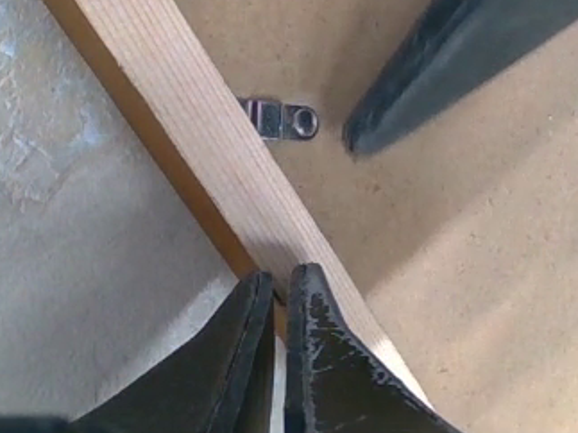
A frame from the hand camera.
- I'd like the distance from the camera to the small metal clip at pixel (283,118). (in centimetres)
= 15.7
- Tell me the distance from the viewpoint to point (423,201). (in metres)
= 0.178
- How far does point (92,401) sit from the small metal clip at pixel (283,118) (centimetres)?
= 6.8
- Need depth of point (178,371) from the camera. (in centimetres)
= 9.5
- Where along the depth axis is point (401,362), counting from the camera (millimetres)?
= 171
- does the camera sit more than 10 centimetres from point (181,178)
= Yes
